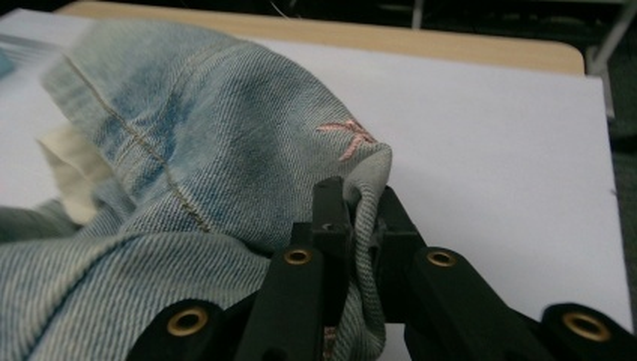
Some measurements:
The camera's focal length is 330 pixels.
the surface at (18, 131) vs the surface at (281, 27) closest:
The surface at (18, 131)
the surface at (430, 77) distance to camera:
29.7 centimetres
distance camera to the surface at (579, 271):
16.9 centimetres
